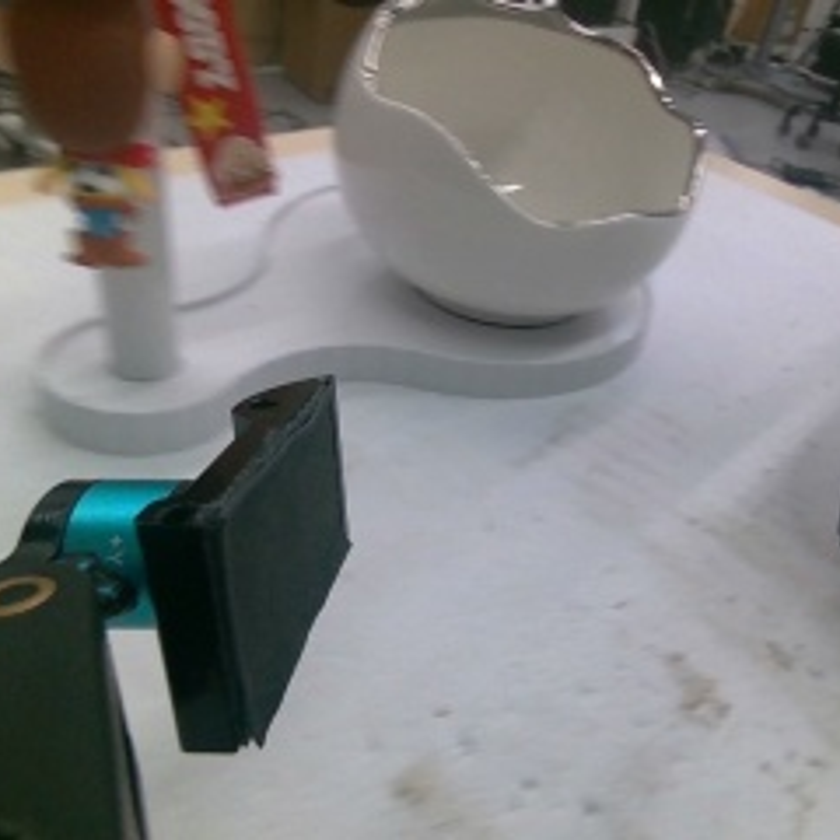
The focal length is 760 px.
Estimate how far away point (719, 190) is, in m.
0.531
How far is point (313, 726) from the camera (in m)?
0.167
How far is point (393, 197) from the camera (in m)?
0.250
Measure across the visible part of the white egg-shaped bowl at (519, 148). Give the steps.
Actual size ≈ 13.2 cm
Opposite edges: (337, 162), (701, 162)
Apparent size = 701 - 337 = 364 px
